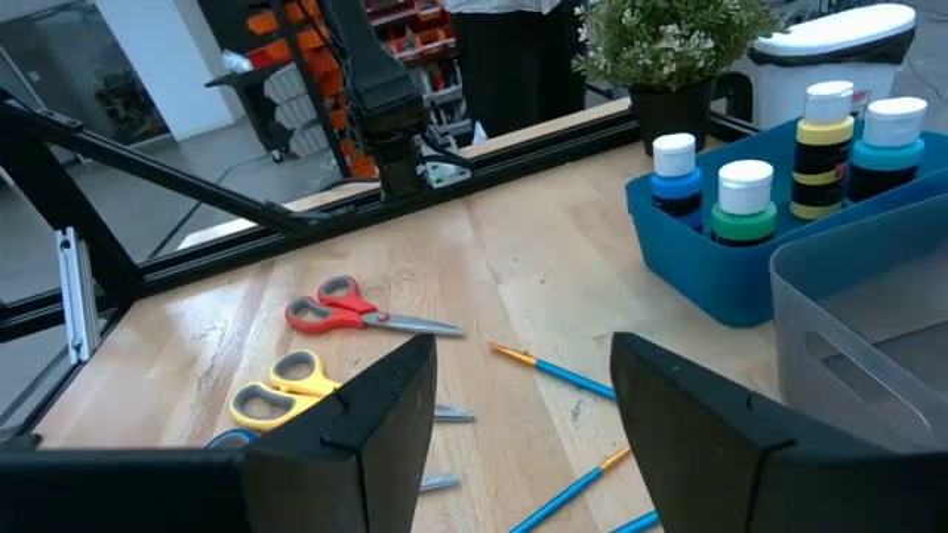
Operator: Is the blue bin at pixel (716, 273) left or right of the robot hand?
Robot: right
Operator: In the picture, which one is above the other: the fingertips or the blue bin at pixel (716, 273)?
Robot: the blue bin at pixel (716, 273)
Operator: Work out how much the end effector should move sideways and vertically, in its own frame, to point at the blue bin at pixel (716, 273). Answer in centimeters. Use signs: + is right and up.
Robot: [13.4, -4.7]
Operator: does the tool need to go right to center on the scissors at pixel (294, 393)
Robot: no
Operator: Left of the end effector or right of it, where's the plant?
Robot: right
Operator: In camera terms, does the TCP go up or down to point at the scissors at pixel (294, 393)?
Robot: down
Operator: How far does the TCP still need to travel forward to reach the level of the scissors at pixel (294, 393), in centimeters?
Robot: 20.3
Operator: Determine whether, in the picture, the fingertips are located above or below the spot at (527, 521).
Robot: above
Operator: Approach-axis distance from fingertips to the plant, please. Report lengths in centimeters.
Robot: 37.3
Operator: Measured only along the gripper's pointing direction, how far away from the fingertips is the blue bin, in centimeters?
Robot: 17.5
